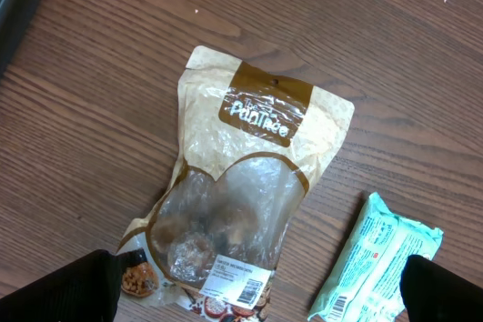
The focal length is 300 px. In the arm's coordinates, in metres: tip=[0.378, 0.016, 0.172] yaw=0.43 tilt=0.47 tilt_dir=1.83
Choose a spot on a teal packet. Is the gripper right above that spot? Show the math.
Teal packet: at (359, 299)
Spot straight below the gripper: (241, 206)
Gap right in the picture ≈ 0.106 m
Gap up in the picture ≈ -0.085 m
Picture right, in the arm's axes = (cos(yaw), sin(yaw)) = (cos(0.43), sin(0.43)) = (0.909, 0.417)
Picture up, in the arm's axes = (-sin(yaw), cos(yaw)) = (-0.417, 0.909)
Move = gap right · picture right + gap up · picture up = 0.106 · (0.909, 0.417) + (-0.085) · (-0.417, 0.909) = (0.132, -0.033) m
Target = tip + move = (0.378, 0.016) + (0.132, -0.033) = (0.510, -0.017) m
Distance to move = √(0.132² + (-0.033)²) = 0.136 m
Lined up (within 0.02 m)? 0.136 ≥ 0.02, so no
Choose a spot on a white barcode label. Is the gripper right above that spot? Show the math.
White barcode label: at (236, 281)
Spot straight below the gripper: (241, 206)
Gap right in the picture ≈ -0.004 m
Gap up in the picture ≈ -0.059 m
Picture right, in the arm's axes = (cos(yaw), sin(yaw)) = (cos(0.43), sin(0.43)) = (0.909, 0.417)
Picture up, in the arm's axes = (-sin(yaw), cos(yaw)) = (-0.417, 0.909)
Move = gap right · picture right + gap up · picture up = -0.004 · (0.909, 0.417) + (-0.059) · (-0.417, 0.909) = (0.021, -0.055) m
Target = tip + move = (0.378, 0.016) + (0.021, -0.055) = (0.399, -0.039) m
Distance to move = √(0.021² + (-0.055)²) = 0.059 m
Lined up (within 0.02 m)? 0.059 ≥ 0.02, so no
